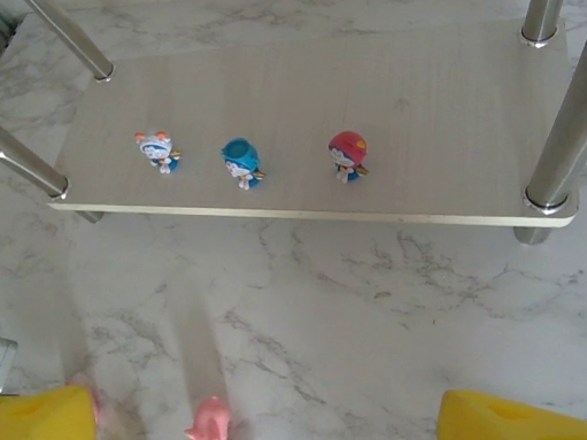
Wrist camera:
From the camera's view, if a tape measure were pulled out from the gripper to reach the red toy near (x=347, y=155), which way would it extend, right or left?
Right.
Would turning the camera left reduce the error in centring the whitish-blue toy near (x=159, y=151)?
Yes.
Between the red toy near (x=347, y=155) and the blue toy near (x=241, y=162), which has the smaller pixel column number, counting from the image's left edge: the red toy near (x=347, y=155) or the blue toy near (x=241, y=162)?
The blue toy.
